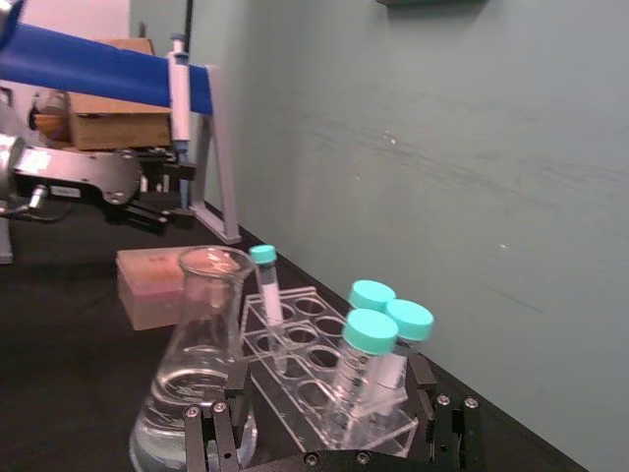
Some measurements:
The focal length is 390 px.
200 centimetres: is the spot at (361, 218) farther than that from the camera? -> No.
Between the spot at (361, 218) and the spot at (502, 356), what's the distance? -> 44.9 centimetres.
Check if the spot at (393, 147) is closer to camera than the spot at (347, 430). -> No.
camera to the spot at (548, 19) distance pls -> 63.4 centimetres.
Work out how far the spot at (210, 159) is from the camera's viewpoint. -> 160.5 centimetres.
